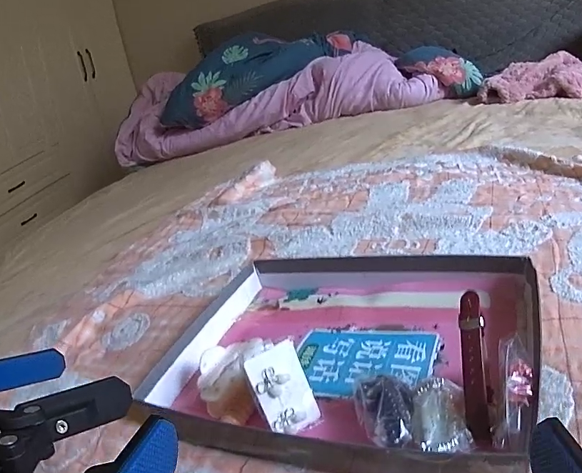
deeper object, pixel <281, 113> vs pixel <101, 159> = pixel <101, 159>
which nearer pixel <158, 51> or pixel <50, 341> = pixel <50, 341>
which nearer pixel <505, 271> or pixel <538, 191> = pixel <505, 271>
